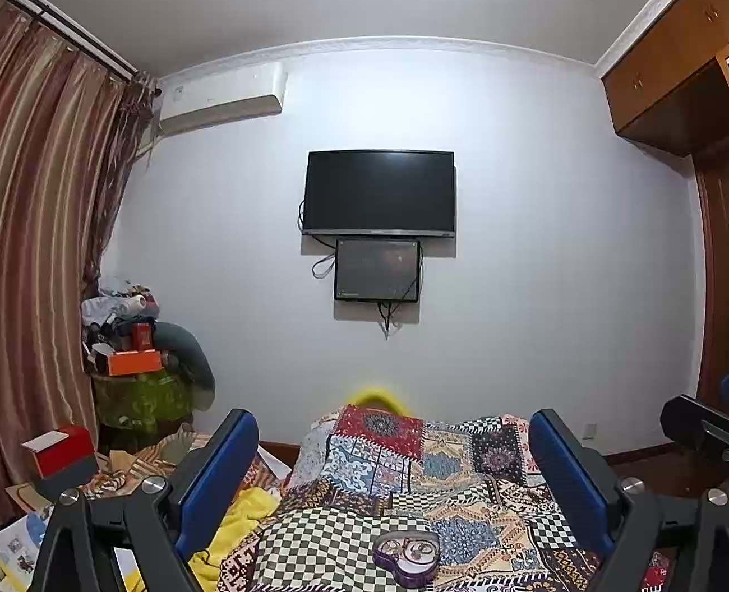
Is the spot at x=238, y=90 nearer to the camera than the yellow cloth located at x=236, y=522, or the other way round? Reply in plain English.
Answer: The nearer to the camera, of the yellow cloth located at x=236, y=522 and the spot at x=238, y=90, is the yellow cloth located at x=236, y=522.
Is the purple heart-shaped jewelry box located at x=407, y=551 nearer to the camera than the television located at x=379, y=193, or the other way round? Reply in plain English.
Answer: The nearer to the camera, of the television located at x=379, y=193 and the purple heart-shaped jewelry box located at x=407, y=551, is the purple heart-shaped jewelry box.
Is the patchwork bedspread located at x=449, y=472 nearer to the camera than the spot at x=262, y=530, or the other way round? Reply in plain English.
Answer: The nearer to the camera, of the spot at x=262, y=530 and the patchwork bedspread located at x=449, y=472, is the spot at x=262, y=530.
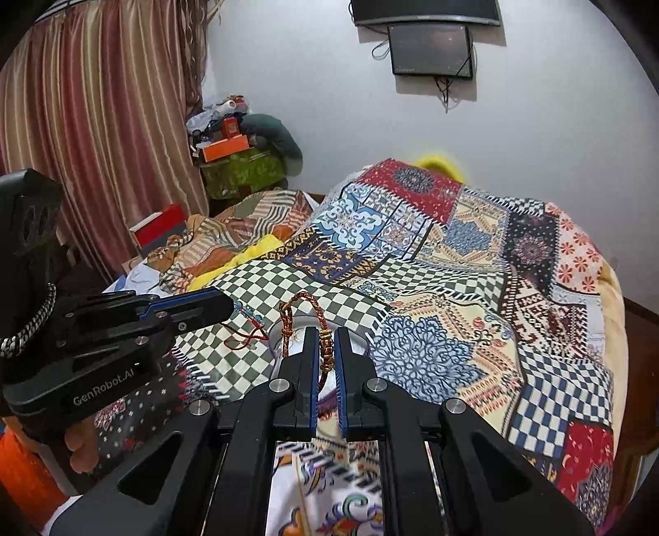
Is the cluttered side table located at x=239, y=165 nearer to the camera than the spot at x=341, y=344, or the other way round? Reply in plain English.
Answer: The nearer to the camera, of the spot at x=341, y=344 and the cluttered side table located at x=239, y=165, is the spot at x=341, y=344.
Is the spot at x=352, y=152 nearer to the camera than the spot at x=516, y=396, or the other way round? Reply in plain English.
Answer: The nearer to the camera, of the spot at x=516, y=396 and the spot at x=352, y=152, is the spot at x=516, y=396.
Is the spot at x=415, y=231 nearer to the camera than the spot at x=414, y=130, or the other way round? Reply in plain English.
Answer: The nearer to the camera, of the spot at x=414, y=130 and the spot at x=415, y=231, is the spot at x=415, y=231.
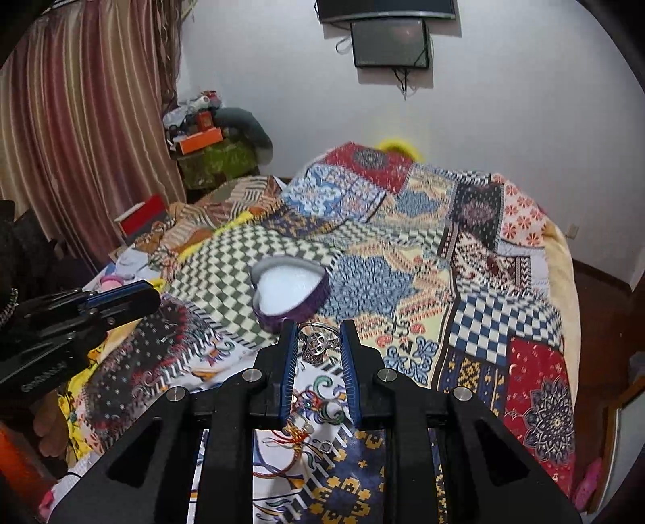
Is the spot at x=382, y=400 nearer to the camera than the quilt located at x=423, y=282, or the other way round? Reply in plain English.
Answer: The nearer to the camera, of the quilt located at x=423, y=282 and the spot at x=382, y=400, is the spot at x=382, y=400.
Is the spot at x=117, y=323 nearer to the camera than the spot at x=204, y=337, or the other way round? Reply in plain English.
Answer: The nearer to the camera, of the spot at x=204, y=337 and the spot at x=117, y=323, is the spot at x=117, y=323.
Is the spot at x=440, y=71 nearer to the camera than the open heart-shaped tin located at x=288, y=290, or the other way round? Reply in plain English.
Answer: The nearer to the camera, of the open heart-shaped tin located at x=288, y=290 and the spot at x=440, y=71, is the open heart-shaped tin located at x=288, y=290.
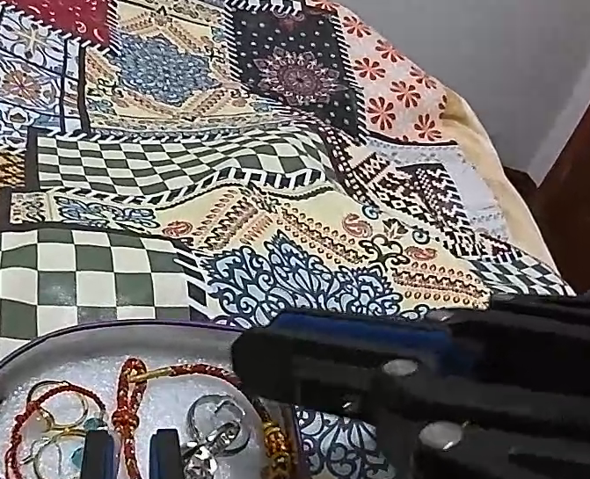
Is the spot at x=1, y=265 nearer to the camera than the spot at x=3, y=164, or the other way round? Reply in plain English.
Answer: The nearer to the camera, of the spot at x=3, y=164 and the spot at x=1, y=265, is the spot at x=1, y=265.
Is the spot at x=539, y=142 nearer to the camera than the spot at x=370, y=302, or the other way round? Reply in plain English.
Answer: The nearer to the camera, of the spot at x=370, y=302 and the spot at x=539, y=142, is the spot at x=370, y=302.
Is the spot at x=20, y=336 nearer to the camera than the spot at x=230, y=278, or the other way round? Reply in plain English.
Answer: The nearer to the camera, of the spot at x=230, y=278 and the spot at x=20, y=336, is the spot at x=20, y=336.
